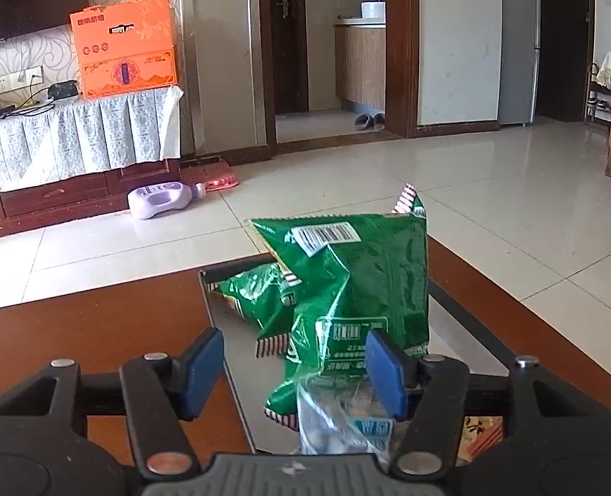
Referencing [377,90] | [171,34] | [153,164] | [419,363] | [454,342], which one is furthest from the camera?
[377,90]

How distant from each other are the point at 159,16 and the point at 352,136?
5.262ft

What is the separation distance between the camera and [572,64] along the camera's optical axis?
345.2 cm

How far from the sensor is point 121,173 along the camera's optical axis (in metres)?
1.67

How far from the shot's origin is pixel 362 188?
1.89 metres

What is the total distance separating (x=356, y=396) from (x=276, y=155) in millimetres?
2268

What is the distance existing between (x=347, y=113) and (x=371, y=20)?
2.744 feet

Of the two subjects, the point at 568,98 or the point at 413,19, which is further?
the point at 568,98

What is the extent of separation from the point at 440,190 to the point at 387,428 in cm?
182.1

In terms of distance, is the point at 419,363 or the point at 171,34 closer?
the point at 419,363

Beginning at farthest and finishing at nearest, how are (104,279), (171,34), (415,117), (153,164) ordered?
(415,117) > (153,164) > (171,34) > (104,279)

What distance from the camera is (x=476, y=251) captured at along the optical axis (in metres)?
1.35

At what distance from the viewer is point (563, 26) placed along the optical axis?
3.39m

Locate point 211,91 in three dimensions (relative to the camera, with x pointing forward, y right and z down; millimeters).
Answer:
(2040, -479, -805)

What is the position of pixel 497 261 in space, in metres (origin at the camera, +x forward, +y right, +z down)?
(1.289, 0.627, 0.047)

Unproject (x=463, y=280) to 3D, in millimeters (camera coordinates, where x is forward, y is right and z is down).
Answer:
(395, 154, 33)

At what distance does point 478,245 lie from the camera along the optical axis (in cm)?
139.1

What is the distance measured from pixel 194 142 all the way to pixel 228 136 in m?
0.19

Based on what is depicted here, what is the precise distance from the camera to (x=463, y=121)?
2.83 meters

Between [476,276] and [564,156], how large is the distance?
8.616 ft

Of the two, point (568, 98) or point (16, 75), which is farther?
point (568, 98)

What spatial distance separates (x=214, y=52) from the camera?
194.9 centimetres

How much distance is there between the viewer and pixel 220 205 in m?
1.74
